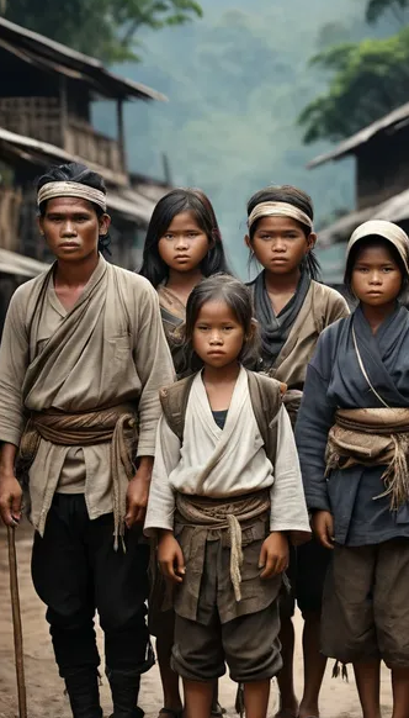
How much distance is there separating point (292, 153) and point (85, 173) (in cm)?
5966

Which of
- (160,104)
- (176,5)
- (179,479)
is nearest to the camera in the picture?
(179,479)

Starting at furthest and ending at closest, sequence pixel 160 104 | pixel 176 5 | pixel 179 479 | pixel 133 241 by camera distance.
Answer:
pixel 160 104 > pixel 176 5 > pixel 133 241 > pixel 179 479

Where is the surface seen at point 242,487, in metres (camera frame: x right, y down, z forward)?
(0.12, 0.42, 3.66)

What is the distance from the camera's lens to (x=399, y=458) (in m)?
3.76

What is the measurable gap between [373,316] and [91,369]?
3.32ft

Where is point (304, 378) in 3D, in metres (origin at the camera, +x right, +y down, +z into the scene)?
(0.37, 0.07, 4.10)

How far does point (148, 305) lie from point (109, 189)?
18385 millimetres

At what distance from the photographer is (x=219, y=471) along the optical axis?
3663 millimetres

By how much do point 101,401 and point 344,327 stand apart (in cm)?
89

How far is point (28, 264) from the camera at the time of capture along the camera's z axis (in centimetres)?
1420

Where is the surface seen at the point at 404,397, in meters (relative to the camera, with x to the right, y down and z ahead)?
(0.68, 0.13, 3.78)

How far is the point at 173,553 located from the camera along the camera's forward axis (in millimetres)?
3701

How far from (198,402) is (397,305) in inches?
31.4

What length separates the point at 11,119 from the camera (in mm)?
20583

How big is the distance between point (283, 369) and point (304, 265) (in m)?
0.45

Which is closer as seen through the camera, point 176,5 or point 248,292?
point 248,292

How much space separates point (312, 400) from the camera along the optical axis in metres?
3.95

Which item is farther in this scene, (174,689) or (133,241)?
(133,241)

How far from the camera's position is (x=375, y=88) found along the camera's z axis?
2935cm

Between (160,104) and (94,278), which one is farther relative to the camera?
(160,104)

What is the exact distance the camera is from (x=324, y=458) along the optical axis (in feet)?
12.9

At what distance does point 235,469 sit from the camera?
12.0 ft
